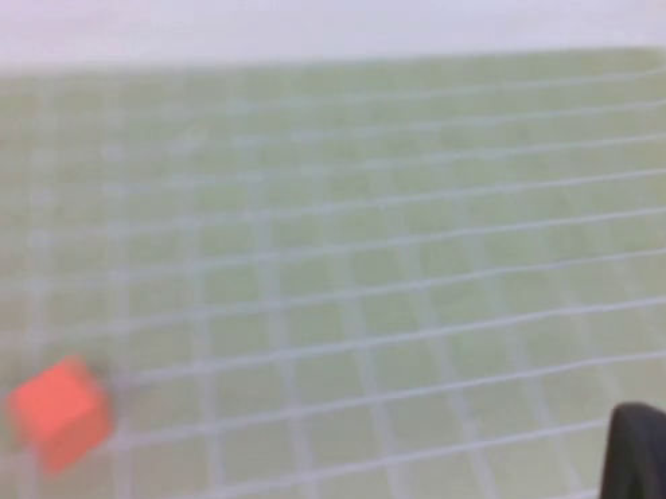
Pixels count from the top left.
The distance from the camera to point (77, 121) exceeds that to point (265, 416) by 14 cm.
Judging by eye, point (536, 367) is 50 cm from the camera.
The z-distance from the camera to point (588, 431) is 47 cm.
From the viewpoint of this photo, point (136, 129) is 60 cm away.
The z-distance from the camera to point (50, 256) is 52 cm.
The distance between the lens and point (655, 245) is 58 cm.
The direct distance between point (77, 121) and point (50, 256) works out to 13 cm.
